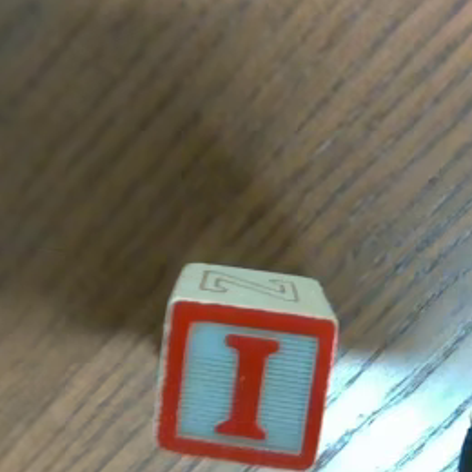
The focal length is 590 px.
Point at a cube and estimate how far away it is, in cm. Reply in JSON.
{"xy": [251, 325], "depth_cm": 10.2}
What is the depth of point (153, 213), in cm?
13.3
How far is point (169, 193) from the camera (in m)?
0.132
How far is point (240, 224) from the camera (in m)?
0.131
